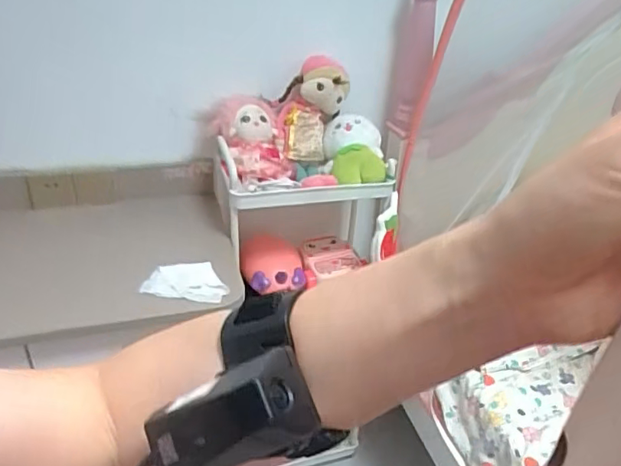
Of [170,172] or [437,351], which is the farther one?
[170,172]

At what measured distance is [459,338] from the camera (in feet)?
0.687

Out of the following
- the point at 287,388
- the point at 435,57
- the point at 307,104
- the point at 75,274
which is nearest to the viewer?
the point at 287,388

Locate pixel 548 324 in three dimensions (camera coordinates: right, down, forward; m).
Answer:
(0.085, 0.033, 0.191)

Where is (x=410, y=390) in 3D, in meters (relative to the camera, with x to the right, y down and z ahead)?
(0.042, 0.066, 0.227)

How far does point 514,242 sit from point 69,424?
19.7cm

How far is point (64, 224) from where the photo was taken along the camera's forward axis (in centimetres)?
121.7

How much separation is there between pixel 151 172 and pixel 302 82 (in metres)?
0.391

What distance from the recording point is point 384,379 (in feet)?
0.732

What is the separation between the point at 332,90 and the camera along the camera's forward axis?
1.140 metres

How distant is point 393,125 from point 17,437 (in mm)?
1156

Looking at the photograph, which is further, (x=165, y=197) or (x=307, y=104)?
(x=165, y=197)

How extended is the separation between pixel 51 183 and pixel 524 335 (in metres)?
1.170

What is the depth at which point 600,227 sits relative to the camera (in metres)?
0.170

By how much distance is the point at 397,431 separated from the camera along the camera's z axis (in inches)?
64.49

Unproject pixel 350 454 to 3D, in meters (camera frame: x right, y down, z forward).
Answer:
(0.117, 0.647, 1.600)

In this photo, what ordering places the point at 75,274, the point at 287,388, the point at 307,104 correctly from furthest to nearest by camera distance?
the point at 75,274 > the point at 307,104 > the point at 287,388

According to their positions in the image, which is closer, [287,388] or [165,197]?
[287,388]

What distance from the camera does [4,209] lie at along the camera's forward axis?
120.3 cm

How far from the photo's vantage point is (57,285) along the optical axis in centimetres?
128.5

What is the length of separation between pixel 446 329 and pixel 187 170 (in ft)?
3.575

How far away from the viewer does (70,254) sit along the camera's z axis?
1246 mm

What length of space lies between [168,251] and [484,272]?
111.0 centimetres
